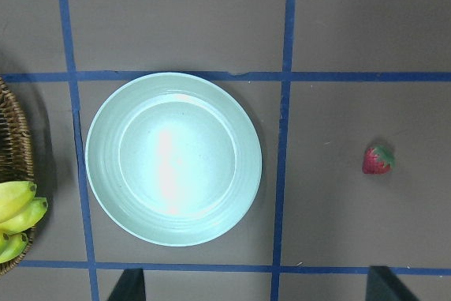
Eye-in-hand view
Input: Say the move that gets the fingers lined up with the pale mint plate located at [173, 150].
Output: Translate 8.1 cm to the left and 2.2 cm up.
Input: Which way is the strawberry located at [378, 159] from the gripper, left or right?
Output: Right, no doubt.
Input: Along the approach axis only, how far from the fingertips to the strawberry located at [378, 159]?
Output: Approx. 25.0 cm.
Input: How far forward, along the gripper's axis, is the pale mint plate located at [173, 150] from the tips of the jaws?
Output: Close to 27.4 cm.
